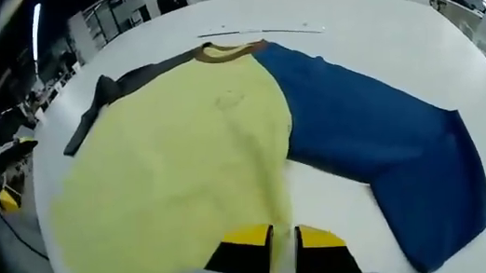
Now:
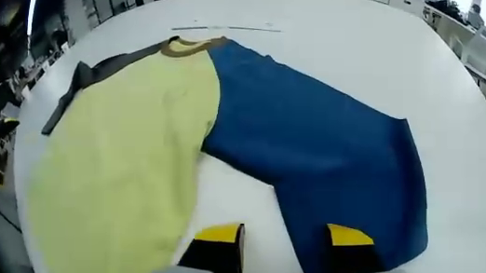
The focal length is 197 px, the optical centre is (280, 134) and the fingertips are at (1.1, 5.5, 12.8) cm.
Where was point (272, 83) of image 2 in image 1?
[331, 83]
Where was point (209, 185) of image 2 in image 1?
[302, 192]
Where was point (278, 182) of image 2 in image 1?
[373, 179]
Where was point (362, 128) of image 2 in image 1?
[423, 121]
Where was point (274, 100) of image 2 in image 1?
[341, 99]
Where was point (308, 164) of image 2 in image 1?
[393, 158]
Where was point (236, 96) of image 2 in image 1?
[302, 97]
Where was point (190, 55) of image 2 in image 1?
[232, 60]
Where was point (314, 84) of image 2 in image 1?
[370, 82]
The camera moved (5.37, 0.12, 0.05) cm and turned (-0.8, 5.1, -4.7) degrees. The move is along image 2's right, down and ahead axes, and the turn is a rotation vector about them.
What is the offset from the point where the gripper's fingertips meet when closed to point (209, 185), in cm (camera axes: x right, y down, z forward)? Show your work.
Match in image 1: (302, 192)
Lens distortion: small
Corrected for the turn = (302, 192) rotated by (0.8, -5.1, 4.7) degrees = (280, 190)
Disparity in x = 280 - 209 = 71 px
Pixels from centre = 280 - 280 = 0 px
Depth = (focal length · move right - pixels from centre · move ahead) / disparity = (197 · 5.37 - 0 · 0.05) / 71 = (1057.89 - 0) / 71 = 1057.89 / 71 = 14.9 cm
Right of the camera ≈ -5.7 cm
Down from the camera ≈ 4.2 cm
Offset = (right, down, depth) - fingertips = (-5.7, 4.2, 14.9) - (1.1, 5.5, 12.8) = (-6.8, -1.3, 2.1) cm
Between the fingers? no
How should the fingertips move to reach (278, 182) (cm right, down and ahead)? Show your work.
Match in image 1: (373, 179)
Lens distortion: too large to triangulate
Estimated depth ≈ 13.9 cm
Right of the camera = (x - centre x) · depth / focal length = (278 - 280) · 13.9 / 197 = -0.1 cm
Down from the camera = (y - centre y) · depth / focal length = (182 - 134) · 13.9 / 197 = 3.4 cm
Offset = (right, down, depth) - fingertips = (-0.1, 3.4, 13.9) - (1.1, 5.5, 12.8) = (-1.2, -2.1, 1.1) cm
Between the fingers? no
